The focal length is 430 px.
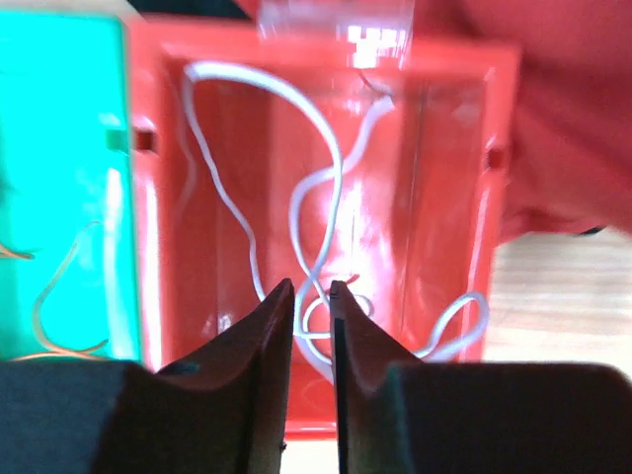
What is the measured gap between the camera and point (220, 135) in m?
0.200

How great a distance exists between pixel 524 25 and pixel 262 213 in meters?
0.135

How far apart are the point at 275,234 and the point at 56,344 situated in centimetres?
13.0

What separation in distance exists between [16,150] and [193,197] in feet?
0.342

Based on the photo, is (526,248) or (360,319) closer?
(360,319)

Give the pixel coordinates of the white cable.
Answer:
[319,121]

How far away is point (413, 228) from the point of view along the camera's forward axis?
0.678 ft

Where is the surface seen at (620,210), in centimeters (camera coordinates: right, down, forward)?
(7.5, -0.6, 10.0)

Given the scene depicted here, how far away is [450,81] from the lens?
135mm

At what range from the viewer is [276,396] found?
9.3cm

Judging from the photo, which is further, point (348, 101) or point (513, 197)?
point (348, 101)

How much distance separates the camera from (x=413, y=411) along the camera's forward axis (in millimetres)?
32

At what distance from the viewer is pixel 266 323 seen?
0.101 metres

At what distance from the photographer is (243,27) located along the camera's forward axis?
0.125 meters

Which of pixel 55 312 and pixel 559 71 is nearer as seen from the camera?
pixel 559 71

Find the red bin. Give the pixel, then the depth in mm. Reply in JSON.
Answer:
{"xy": [212, 50], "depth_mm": 126}

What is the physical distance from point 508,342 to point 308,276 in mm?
121

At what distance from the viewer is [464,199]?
0.144 metres

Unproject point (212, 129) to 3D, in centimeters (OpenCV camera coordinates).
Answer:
(-4.6, -4.8, 19.0)
